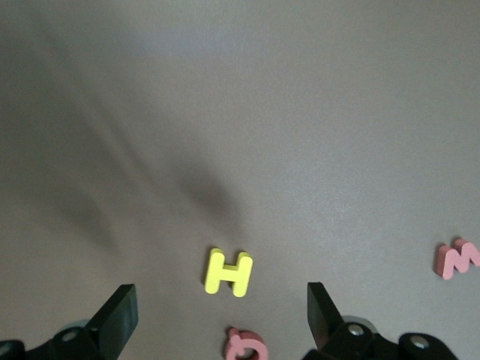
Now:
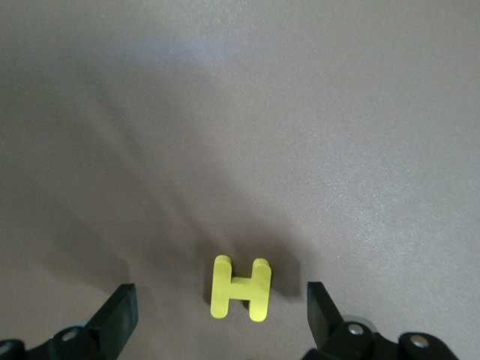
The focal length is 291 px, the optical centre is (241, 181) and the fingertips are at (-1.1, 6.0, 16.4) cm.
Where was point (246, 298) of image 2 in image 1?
[232, 280]
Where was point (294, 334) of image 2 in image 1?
[262, 308]
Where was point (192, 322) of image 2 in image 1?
[189, 297]
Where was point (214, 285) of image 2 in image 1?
[209, 269]
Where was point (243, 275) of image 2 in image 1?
[231, 263]
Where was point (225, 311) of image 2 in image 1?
[216, 289]
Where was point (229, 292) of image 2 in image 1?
[220, 275]
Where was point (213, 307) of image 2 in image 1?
[207, 285]
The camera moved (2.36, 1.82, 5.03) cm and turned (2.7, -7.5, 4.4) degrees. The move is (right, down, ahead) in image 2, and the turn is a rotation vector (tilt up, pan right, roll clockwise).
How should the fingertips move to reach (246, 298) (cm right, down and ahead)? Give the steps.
In image 1: (232, 280)
Lens distortion: small
With the camera's turn undone = (232, 280) rotated by (-2.7, 7.5, -4.4) degrees = (279, 295)
Shift in x = 279 - 246 = 33 px
Pixels from centre = 279 - 241 = 38 px
Depth = (focal length * move right - pixels from centre * move ahead) / shift = (291 * 2.36 - 38 * 5.03) / 33 = (686.76 - 191.14) / 33 = 495.62 / 33 = 15.0 cm
Right of the camera = (x - centre x) * depth / focal length = (246 - 241) * 15.0 / 291 = 0.3 cm
Down from the camera = (y - centre y) * depth / focal length = (298 - 181) * 15.0 / 291 = 6.0 cm
Offset = (right, down, depth) - fingertips = (0.3, 6.0, 15.0) - (-1.1, 6.0, 16.4) = (1.4, 0.0, -1.4) cm
Between the fingers? yes
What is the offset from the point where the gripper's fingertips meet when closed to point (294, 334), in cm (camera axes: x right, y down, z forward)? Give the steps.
In image 1: (262, 308)
Lens distortion: small
With the camera's turn undone = (262, 308) rotated by (-2.7, 7.5, -4.4) degrees = (313, 324)
Shift in x = 313 - 294 = 19 px
Pixels from centre = 313 - 241 = 72 px
Depth = (focal length * move right - pixels from centre * move ahead) / shift = (291 * 2.36 - 72 * 5.03) / 19 = (686.76 - 362.16) / 19 = 324.6 / 19 = 17.1 cm
Right of the camera = (x - centre x) * depth / focal length = (294 - 241) * 17.1 / 291 = 3.1 cm
Down from the camera = (y - centre y) * depth / focal length = (334 - 181) * 17.1 / 291 = 9.0 cm
Offset = (right, down, depth) - fingertips = (3.1, 9.0, 17.1) - (-1.1, 6.0, 16.4) = (4.2, 3.0, 0.7) cm
Between the fingers? no
